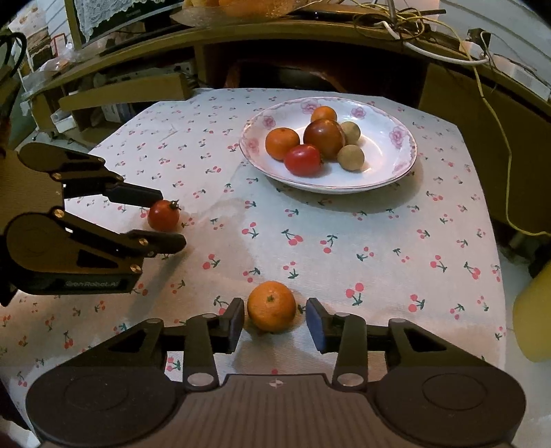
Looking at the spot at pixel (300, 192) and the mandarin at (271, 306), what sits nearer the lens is the mandarin at (271, 306).
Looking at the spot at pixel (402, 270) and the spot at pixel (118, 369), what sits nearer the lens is the spot at pixel (118, 369).
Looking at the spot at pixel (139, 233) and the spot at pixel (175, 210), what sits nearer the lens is the spot at pixel (139, 233).
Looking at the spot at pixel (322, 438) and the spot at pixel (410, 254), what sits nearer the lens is the spot at pixel (322, 438).
